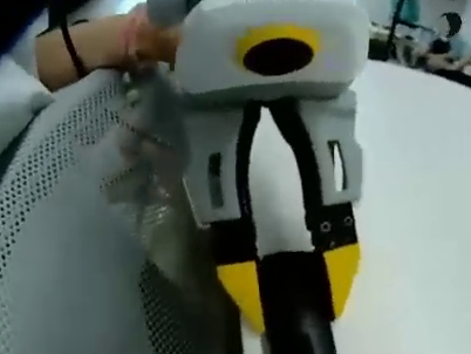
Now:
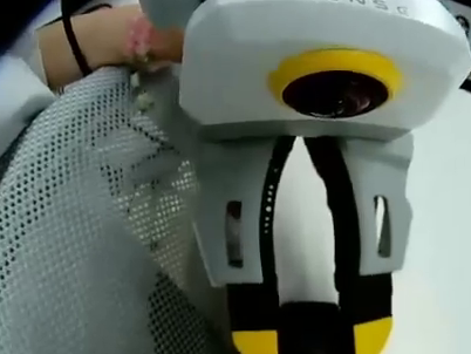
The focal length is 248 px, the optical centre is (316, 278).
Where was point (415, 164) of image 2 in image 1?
[382, 140]
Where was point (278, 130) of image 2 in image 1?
[245, 95]
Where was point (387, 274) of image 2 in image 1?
[347, 204]
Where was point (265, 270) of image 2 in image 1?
[242, 207]
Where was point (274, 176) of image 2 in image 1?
[247, 134]
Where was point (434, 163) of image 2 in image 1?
[400, 138]
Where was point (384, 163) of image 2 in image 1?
[334, 115]
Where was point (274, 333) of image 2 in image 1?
[253, 265]
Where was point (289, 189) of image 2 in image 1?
[265, 167]
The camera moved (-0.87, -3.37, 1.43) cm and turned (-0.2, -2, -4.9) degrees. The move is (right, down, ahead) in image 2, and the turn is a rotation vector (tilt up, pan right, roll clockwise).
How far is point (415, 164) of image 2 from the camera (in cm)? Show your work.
Match in image 1: (382, 140)
Lens distortion: too large to triangulate
Depth ≈ 24.6 cm
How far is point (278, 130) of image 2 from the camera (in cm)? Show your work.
Match in image 1: (245, 95)
Lens distortion: too large to triangulate
Depth ≈ 7.1 cm
